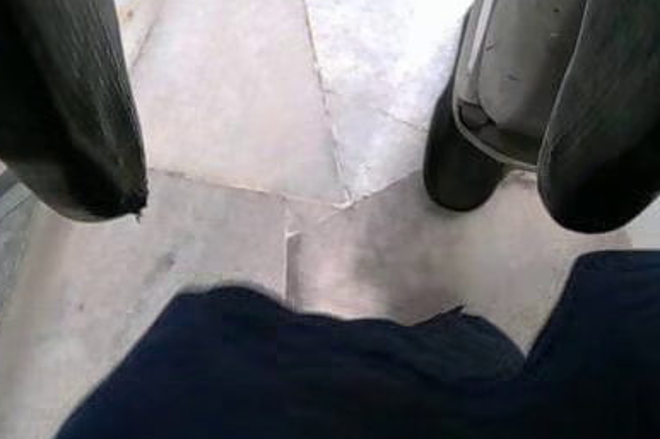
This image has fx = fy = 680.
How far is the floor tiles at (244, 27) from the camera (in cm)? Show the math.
Real size ≈ 15.1 cm
Edge pixels: (142, 49), (306, 15)
Apparent size = sqrt((306 - 142)^2 + (49 - 15)^2) = 167 px
Depth = focal length * real size / apparent size = 680 * 15.1 / 167 = 61.5 cm
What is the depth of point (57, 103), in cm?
6.9
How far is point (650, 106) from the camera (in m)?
0.07
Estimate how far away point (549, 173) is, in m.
0.10
